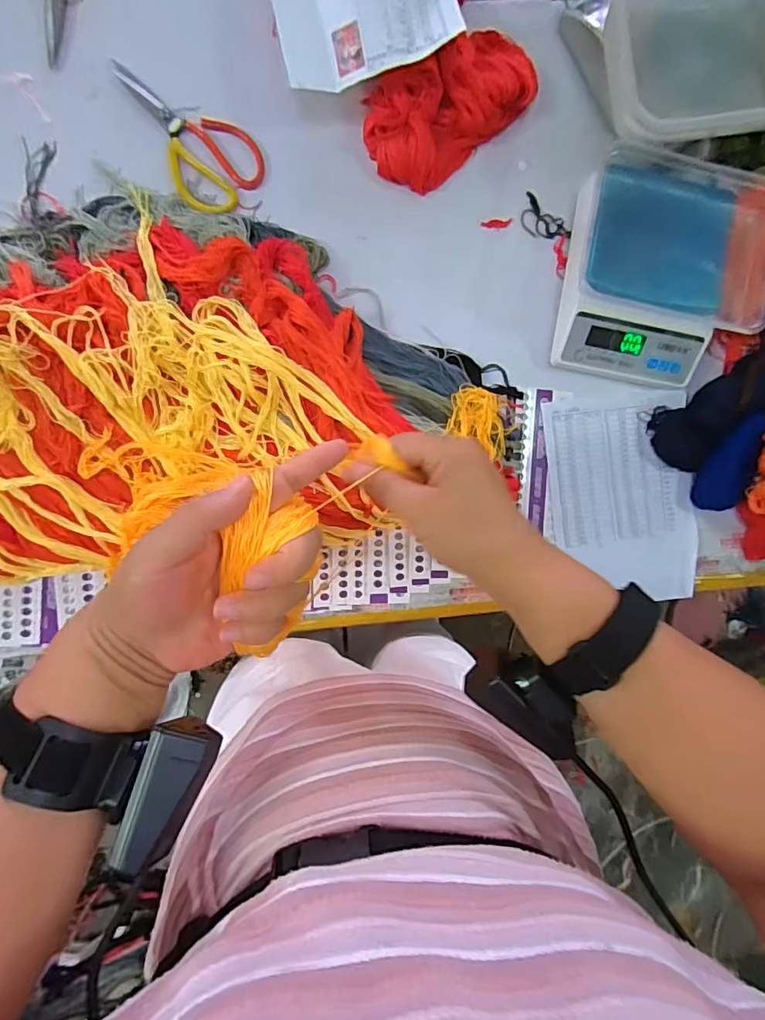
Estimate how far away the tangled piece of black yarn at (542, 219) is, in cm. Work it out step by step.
Opposite edges: (525, 194), (571, 233)
Actual span ≈ 7.9 cm
Apparent span = √((571 − 525)² + (233 − 194)²) = 60 px
Focal length ≈ 500 px
Depth = focal length × actual span / apparent span = 500 × 7.9 / 60 = 65.8 cm
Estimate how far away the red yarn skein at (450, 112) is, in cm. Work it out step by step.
Opposite edges: (377, 173), (522, 48)
Actual span ≈ 23.5 cm
Apparent span = √((522 − 377)² + (173 − 48)²) = 191 px
Depth = focal length × actual span / apparent span = 500 × 23.5 / 191 = 61.5 cm
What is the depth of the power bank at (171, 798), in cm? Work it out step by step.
Opposite edges: (197, 719), (118, 876)
Actual span ≈ 8.9 cm
Apparent span = √((197 − 118)² + (876 − 719)²) = 176 px
Depth = focal length × actual span / apparent span = 500 × 8.9 / 176 = 25.3 cm
